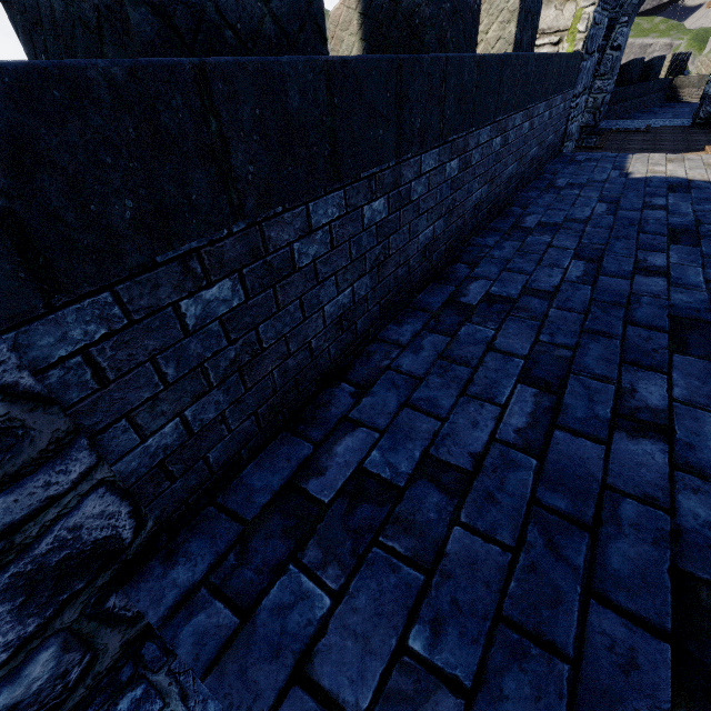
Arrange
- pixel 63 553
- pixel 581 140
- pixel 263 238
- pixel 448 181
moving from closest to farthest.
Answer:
pixel 63 553 → pixel 263 238 → pixel 448 181 → pixel 581 140

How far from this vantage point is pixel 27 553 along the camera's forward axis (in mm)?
1141

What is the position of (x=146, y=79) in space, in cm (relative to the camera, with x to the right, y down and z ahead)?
(-63, -83, 106)

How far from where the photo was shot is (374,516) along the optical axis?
167 cm

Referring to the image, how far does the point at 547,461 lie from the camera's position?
5.95 feet

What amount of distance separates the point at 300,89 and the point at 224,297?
96cm

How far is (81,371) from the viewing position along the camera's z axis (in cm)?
115

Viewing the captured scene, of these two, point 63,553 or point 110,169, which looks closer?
point 110,169

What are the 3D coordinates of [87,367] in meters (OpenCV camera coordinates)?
(-0.88, 0.04, 1.16)

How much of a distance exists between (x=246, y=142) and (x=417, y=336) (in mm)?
1771

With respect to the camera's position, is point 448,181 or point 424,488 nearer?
point 424,488

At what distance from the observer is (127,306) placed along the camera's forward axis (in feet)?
3.97

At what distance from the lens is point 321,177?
1810mm

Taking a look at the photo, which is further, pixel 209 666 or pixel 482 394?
pixel 482 394

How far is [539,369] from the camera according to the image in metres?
2.38

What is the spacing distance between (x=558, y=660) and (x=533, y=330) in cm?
205

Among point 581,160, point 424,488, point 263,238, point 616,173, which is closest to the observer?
point 263,238

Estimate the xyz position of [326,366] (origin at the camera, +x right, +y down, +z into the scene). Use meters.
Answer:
(-0.20, 0.07, 2.38)

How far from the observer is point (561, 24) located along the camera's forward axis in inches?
267

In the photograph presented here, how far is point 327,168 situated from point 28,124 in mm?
1216

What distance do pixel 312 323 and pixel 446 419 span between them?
0.97 m

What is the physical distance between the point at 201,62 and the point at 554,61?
610cm

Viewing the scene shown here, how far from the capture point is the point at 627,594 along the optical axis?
4.39ft
